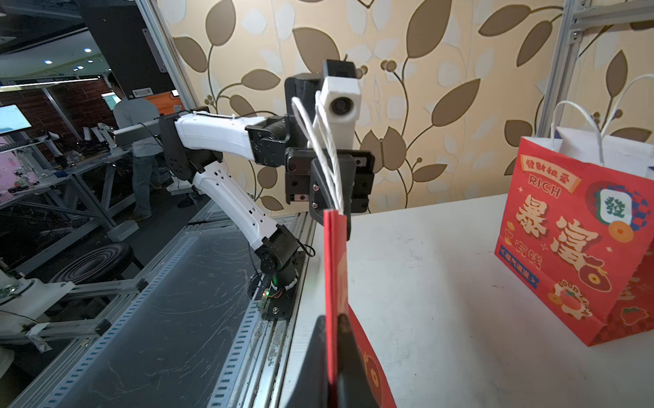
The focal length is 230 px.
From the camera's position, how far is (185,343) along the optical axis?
1.694 ft

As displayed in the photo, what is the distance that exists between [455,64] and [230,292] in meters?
0.832

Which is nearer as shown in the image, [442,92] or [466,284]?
[466,284]

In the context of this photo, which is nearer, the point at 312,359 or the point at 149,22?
the point at 312,359

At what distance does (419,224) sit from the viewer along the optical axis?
679mm

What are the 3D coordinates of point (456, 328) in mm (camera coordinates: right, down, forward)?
(228, 221, 420)

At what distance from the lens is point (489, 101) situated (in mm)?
648

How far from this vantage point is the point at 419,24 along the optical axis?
0.582 m

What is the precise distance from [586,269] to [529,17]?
1.857ft

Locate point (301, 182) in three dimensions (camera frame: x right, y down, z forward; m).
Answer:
(-0.034, -0.019, 0.258)

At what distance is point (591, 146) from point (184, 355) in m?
0.827

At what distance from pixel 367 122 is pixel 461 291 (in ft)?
1.601

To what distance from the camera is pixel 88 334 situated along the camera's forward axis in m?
0.590

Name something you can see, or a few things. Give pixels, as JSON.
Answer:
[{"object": "bag", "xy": [333, 265]}]

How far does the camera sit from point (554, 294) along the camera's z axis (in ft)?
1.307

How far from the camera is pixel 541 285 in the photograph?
1.376 ft

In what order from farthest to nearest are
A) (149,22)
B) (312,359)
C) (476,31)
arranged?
(149,22), (476,31), (312,359)

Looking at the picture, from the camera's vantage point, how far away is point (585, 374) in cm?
33.0
